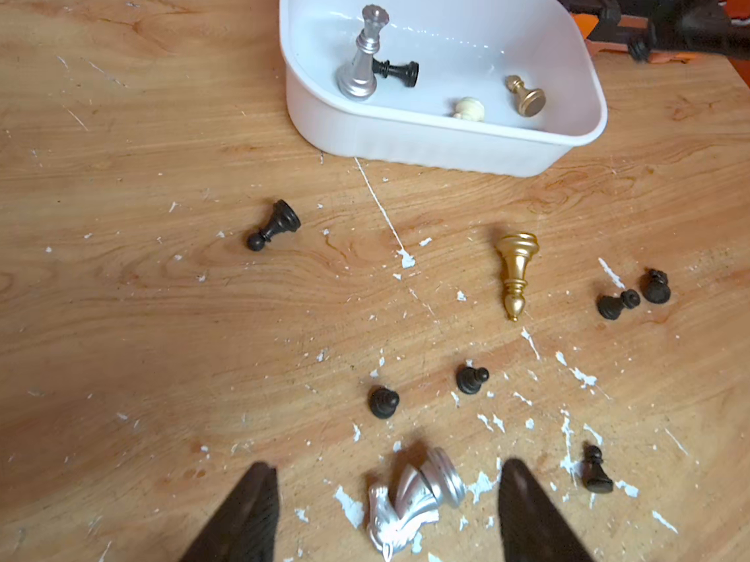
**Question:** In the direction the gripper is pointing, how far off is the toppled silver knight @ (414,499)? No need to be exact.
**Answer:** Approx. 8 cm.

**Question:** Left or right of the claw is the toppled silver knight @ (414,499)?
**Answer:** right

